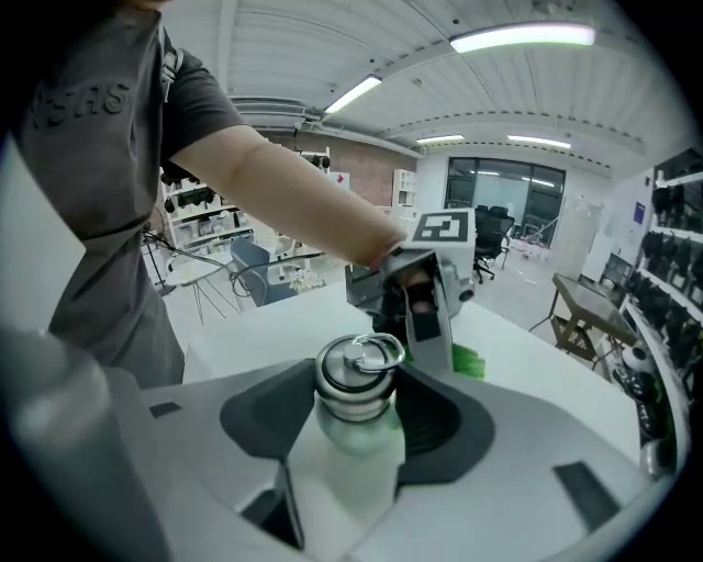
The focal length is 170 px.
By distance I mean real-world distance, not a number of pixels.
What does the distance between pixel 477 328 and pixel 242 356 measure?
1.506 ft

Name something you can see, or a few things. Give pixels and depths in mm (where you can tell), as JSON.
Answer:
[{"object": "small drink container", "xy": [355, 384]}, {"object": "green cloth", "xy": [467, 359], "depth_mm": 109}]

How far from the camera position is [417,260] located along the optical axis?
0.135 m

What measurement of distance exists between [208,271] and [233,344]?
89.3 cm

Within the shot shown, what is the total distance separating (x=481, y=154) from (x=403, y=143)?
7.891 ft

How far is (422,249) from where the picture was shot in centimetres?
13.7

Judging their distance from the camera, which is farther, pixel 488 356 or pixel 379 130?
pixel 379 130

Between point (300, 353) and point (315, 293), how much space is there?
0.182 m

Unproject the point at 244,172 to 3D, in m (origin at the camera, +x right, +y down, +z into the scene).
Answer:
(-0.121, -0.118, 0.141)

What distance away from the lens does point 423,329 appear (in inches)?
4.62

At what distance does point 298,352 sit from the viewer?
26.2cm

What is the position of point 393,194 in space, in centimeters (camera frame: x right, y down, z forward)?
(124.4, -282.8, 499.6)

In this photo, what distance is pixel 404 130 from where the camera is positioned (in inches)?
129.11

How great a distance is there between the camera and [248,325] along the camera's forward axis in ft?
1.012

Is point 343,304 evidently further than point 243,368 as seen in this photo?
Yes

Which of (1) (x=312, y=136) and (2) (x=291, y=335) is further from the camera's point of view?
(1) (x=312, y=136)

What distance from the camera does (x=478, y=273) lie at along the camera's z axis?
2.154m

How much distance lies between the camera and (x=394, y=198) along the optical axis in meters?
5.031
